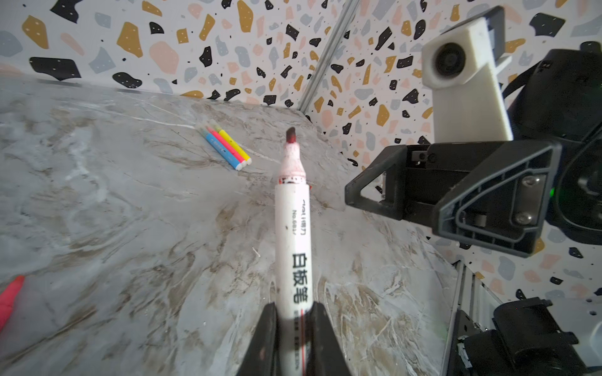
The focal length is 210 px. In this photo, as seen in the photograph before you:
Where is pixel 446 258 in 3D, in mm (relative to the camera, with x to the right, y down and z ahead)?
(459, 175, 655)

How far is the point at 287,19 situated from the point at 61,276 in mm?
674

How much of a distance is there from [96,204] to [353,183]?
1.003 ft

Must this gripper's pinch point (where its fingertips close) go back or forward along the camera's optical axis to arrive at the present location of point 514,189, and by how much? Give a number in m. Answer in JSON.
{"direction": "forward", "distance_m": 0.031}

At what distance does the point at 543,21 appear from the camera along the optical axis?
45.9 centimetres

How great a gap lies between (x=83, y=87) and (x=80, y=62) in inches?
1.72

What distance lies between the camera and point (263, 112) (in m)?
0.65

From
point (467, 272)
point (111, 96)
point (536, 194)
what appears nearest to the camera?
point (536, 194)

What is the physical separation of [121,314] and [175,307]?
0.05 metres

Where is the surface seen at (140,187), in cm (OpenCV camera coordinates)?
(-22.3, -1.3, 30.2)

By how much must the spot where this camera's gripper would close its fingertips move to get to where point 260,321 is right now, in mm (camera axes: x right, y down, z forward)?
(-12, -11, -20)

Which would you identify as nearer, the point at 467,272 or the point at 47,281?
the point at 47,281

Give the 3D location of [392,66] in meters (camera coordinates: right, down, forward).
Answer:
(0.290, -0.376, 0.651)

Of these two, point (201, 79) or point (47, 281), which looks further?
point (201, 79)

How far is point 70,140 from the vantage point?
29.8 centimetres

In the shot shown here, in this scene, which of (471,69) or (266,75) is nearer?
(471,69)

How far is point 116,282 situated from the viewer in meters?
0.22

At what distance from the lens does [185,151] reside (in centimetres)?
38.9

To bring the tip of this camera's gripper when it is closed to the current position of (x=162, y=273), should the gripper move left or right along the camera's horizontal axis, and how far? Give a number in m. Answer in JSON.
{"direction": "left", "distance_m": 0.156}

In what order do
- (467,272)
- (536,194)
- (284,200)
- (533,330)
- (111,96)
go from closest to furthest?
(284,200) → (536,194) → (533,330) → (111,96) → (467,272)

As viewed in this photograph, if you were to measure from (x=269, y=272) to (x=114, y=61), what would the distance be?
480 millimetres

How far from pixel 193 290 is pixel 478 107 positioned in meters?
0.31

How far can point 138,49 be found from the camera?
1.391ft

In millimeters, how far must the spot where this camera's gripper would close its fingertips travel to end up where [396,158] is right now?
152

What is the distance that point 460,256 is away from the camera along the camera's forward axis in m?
0.63

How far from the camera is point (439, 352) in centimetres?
36.8

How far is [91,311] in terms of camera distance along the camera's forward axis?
0.652 feet
